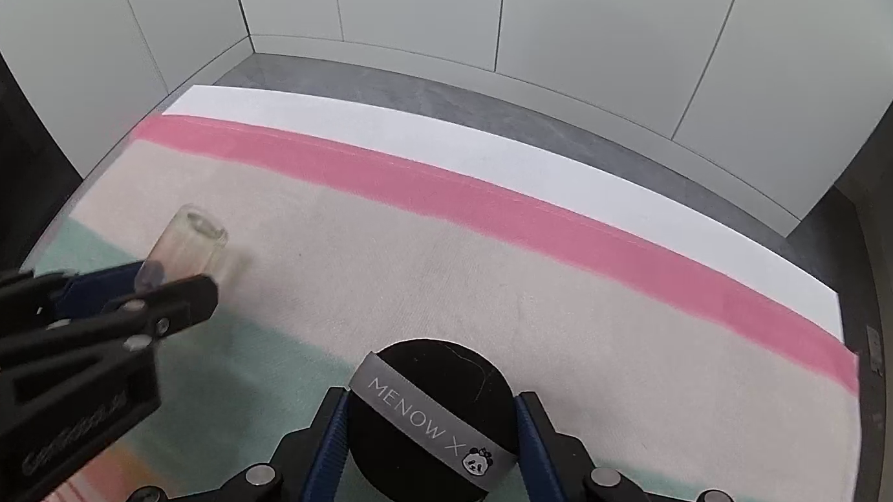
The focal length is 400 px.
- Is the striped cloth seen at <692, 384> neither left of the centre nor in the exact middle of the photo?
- yes
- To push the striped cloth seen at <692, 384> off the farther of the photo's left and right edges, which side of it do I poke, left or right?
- right
